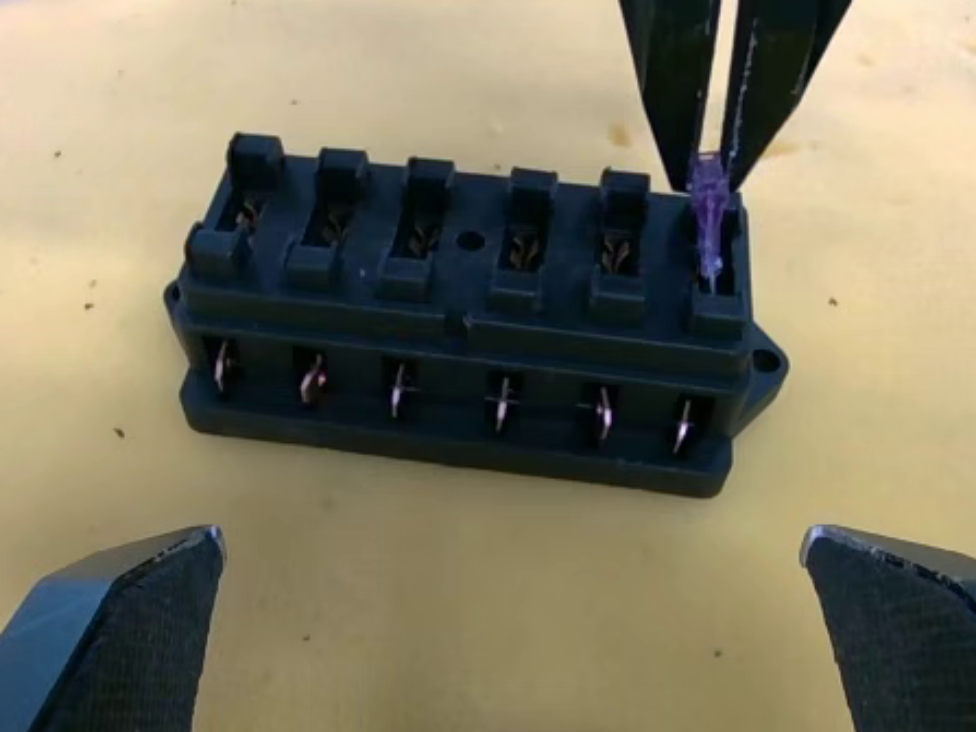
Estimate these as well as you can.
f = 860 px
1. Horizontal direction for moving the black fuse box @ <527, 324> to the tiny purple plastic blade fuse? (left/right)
right
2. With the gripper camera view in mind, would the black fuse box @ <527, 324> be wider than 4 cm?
Yes.
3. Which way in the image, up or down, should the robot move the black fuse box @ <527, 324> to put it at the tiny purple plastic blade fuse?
up
